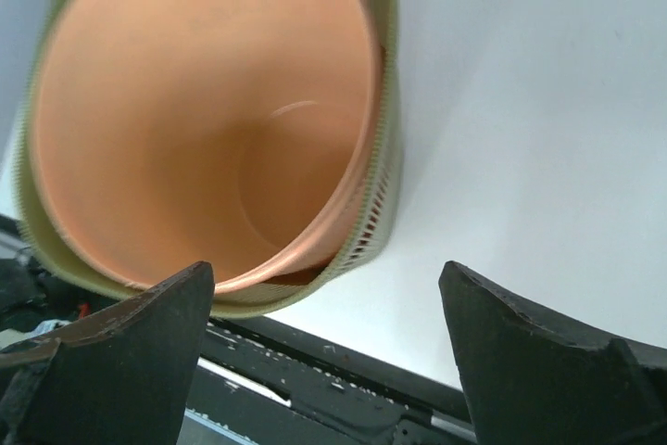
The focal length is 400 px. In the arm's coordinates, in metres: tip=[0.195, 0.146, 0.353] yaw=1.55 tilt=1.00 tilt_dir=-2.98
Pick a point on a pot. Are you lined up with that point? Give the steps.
Pot: pixel (195, 139)
Where the gripper would land if it went straight down: (405, 259)
Error right in the image ~ -0.193 m
Error up in the image ~ 0.120 m
Image right, in the arm's axes = (cos(yaw), sin(yaw)) = (cos(1.55), sin(1.55)) = (0.021, 1.000)
Image up, in the arm's axes = (-sin(yaw), cos(yaw)) = (-1.000, 0.021)
Move = error right * image right + error up * image up = -0.193 * (0.021, 1.000) + 0.120 * (-1.000, 0.021) = (-0.124, -0.190) m
Goal = tip + move = (0.195, 0.146) + (-0.124, -0.190) = (0.071, -0.044) m
Length of the move = sqrt((-0.124)**2 + (-0.190)**2) = 0.227 m
Lined up (within 0.02 m)? 0.227 >= 0.02, so no
